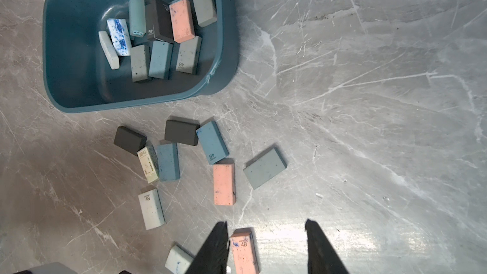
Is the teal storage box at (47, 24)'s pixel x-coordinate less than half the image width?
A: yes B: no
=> A: yes
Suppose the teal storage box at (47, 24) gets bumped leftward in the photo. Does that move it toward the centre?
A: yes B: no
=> B: no
